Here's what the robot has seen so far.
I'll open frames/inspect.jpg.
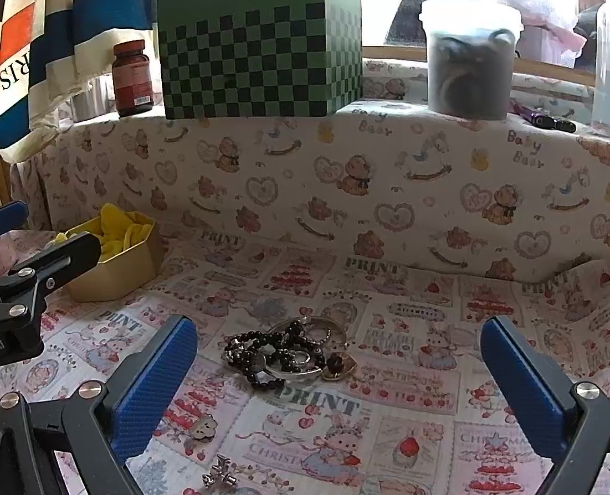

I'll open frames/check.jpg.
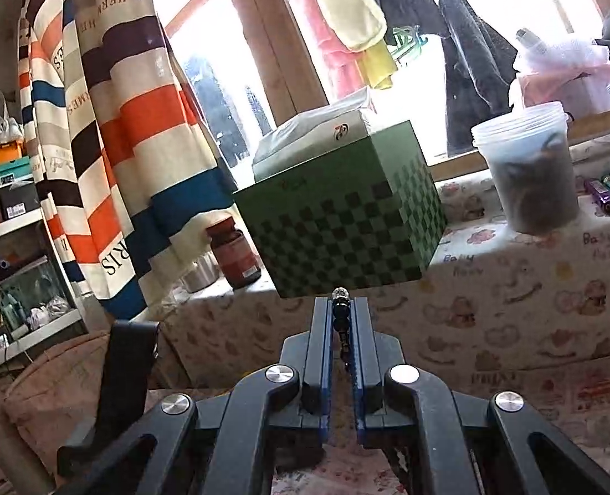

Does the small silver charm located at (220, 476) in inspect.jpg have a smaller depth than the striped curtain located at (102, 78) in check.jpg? Yes.
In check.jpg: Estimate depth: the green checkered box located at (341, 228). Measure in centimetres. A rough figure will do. 31 cm.
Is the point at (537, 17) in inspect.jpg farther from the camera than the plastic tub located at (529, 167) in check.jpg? Yes.
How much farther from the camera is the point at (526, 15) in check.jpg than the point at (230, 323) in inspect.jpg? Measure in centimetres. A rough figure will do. 31 cm.
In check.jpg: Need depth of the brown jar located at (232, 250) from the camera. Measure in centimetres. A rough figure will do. 49 cm.
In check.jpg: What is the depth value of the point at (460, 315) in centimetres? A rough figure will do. 30 cm.
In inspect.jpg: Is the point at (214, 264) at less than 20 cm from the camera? No.
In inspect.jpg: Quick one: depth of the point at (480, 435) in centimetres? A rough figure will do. 15 cm.
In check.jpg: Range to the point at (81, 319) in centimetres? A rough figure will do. 123 cm.
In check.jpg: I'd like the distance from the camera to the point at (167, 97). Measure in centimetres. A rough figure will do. 43 cm.
